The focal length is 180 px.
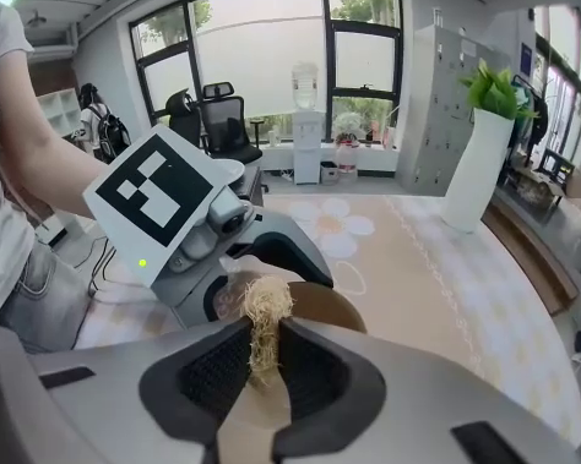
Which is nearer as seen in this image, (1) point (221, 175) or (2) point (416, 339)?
(1) point (221, 175)

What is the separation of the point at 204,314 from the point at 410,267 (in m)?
0.284

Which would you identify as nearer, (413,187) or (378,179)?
(413,187)

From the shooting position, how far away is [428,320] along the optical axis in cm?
19.8

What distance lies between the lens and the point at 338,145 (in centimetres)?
211.7

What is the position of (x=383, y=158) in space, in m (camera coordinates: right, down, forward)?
(1.215, -0.940, 2.208)

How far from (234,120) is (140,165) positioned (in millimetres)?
2146

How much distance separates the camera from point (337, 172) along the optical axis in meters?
2.155

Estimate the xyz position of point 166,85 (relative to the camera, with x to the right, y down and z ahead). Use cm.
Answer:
(-164.4, -203.0, 176.6)

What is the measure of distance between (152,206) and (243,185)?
0.191m

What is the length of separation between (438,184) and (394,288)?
2.465 metres

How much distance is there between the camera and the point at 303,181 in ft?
7.331

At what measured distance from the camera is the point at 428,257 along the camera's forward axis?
0.895ft

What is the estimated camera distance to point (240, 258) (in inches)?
11.19

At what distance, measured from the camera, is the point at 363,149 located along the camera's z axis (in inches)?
84.76

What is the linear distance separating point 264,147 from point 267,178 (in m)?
0.404

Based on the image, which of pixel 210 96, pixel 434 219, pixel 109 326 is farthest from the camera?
pixel 210 96

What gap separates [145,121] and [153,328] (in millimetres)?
3074

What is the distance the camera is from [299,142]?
1.922 meters

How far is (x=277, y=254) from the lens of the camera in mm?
193

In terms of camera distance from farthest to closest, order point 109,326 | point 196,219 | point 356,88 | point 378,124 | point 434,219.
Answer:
point 378,124 → point 356,88 → point 434,219 → point 109,326 → point 196,219

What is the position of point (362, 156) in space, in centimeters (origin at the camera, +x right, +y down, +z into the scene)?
(92.6, -95.6, 220.4)
